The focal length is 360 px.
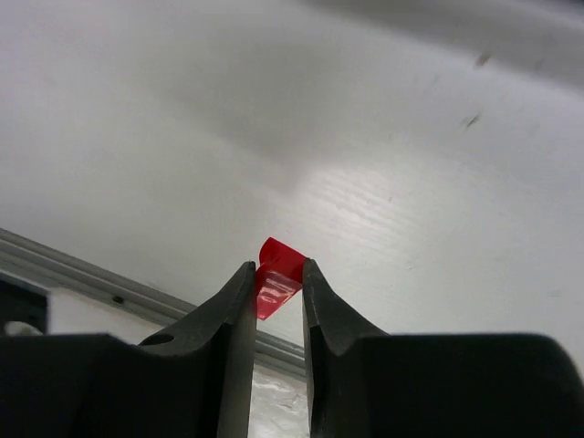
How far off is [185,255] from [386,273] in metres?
0.13

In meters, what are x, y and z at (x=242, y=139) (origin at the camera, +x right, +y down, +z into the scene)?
(-0.029, -0.047, 0.204)

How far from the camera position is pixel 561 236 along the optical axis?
0.20 m

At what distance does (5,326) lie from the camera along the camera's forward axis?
295 mm

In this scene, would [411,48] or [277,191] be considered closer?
[411,48]

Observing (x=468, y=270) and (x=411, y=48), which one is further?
(x=468, y=270)

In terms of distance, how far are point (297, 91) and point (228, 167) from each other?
0.194 ft

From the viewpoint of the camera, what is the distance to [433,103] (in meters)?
0.18

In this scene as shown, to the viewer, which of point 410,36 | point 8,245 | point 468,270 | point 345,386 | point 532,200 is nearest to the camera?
point 345,386

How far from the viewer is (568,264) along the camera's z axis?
210 millimetres

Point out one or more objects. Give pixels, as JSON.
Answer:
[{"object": "small red lego", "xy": [278, 274]}]

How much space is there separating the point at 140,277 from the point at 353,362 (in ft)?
0.85

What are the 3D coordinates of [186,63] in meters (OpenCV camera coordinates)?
(-0.057, -0.084, 0.190)

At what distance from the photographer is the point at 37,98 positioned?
21.0 cm

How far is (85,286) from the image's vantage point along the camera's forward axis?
0.28m

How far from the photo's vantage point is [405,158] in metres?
0.20

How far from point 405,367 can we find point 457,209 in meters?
0.19

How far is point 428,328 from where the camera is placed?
9.67 inches
